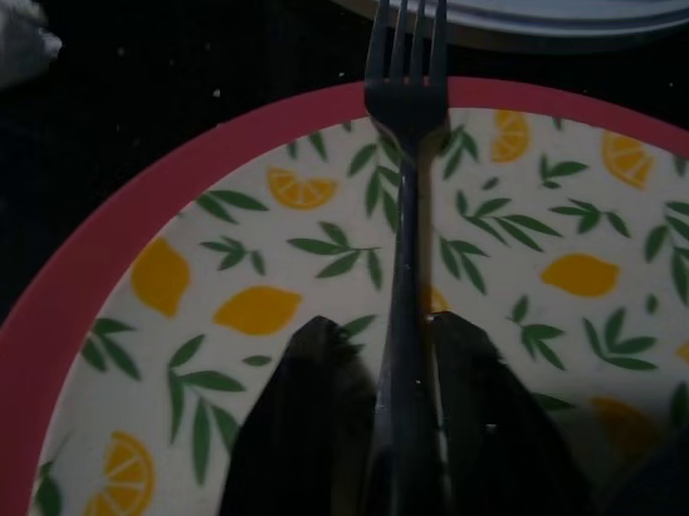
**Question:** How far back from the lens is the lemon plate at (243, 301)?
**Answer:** 11.2 cm

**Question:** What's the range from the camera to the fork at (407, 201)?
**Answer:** 12.7 cm

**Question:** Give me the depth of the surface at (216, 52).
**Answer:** 17.8 cm

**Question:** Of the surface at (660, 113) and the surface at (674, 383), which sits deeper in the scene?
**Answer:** the surface at (660, 113)

